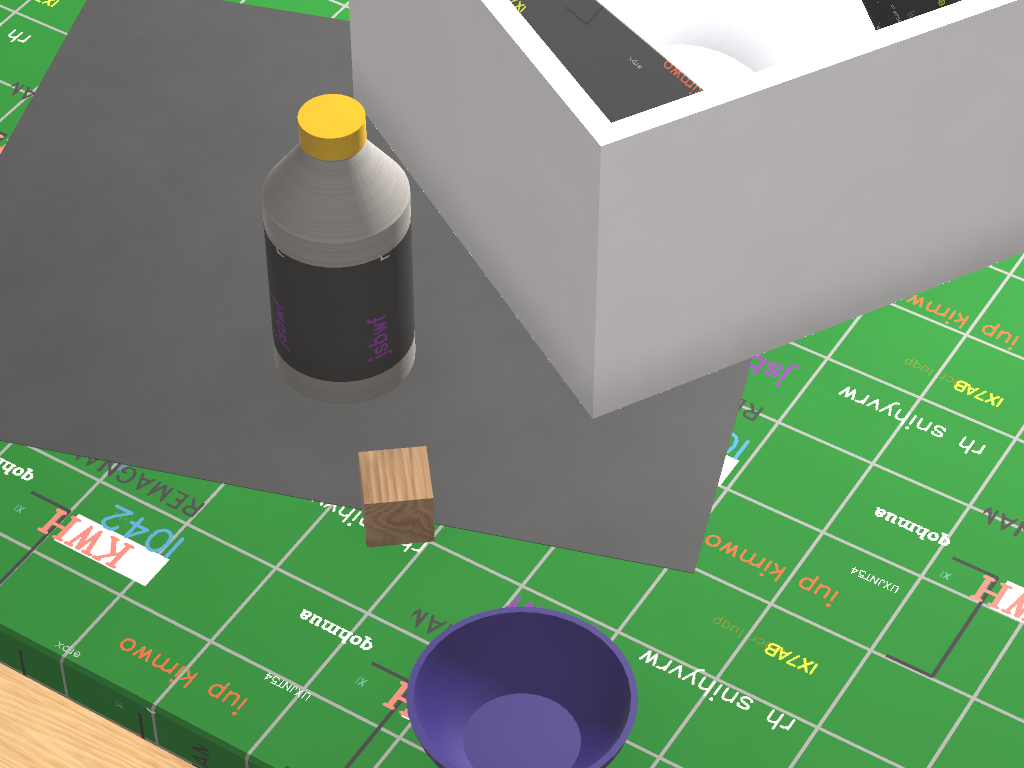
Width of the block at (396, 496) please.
Roughly 3 cm.
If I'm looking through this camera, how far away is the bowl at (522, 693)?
125 cm or so.
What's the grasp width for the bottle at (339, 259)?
The bottle at (339, 259): about 7 cm.
